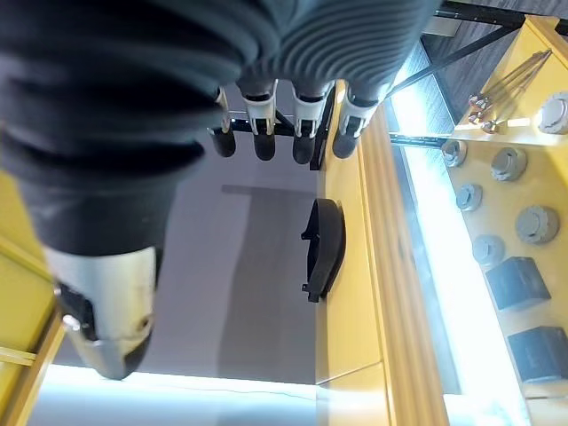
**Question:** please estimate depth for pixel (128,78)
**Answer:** 5.1 cm.

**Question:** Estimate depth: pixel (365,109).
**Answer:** 11.2 cm.

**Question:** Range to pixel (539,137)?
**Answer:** 63.6 cm.

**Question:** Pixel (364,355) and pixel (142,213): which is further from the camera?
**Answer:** Pixel (364,355).

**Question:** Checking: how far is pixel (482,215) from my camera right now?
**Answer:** 79.9 cm.

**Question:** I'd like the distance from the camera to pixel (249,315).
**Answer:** 94.4 cm.

